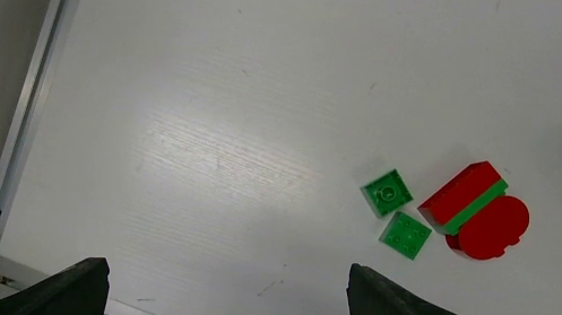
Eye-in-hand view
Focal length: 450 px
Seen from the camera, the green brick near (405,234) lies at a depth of 15 in.
